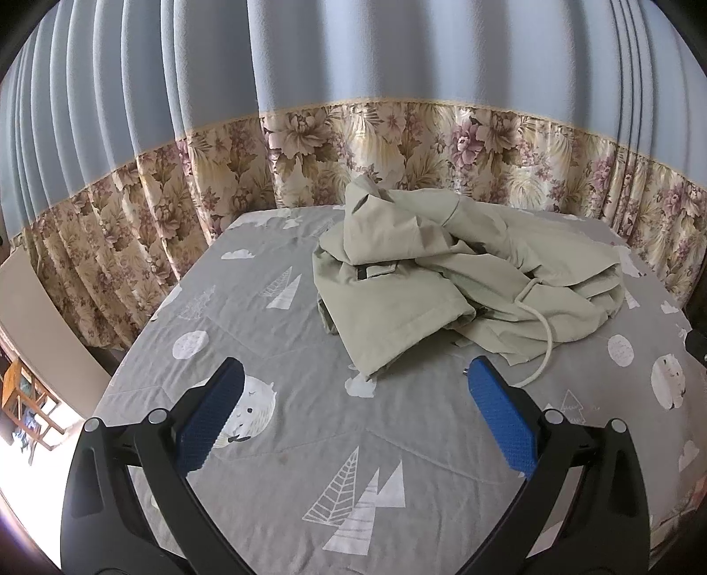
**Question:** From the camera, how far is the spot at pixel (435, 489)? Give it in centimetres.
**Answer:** Maybe 16.9 centimetres.

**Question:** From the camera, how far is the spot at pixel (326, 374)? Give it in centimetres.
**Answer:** Maybe 27.5 centimetres.

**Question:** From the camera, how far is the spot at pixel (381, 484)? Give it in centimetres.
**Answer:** Maybe 17.9 centimetres.

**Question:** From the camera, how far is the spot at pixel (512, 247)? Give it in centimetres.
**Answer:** Maybe 27.8 centimetres.

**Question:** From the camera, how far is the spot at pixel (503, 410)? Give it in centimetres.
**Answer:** Maybe 7.9 centimetres.

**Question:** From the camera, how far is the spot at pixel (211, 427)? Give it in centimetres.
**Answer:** Maybe 7.7 centimetres.

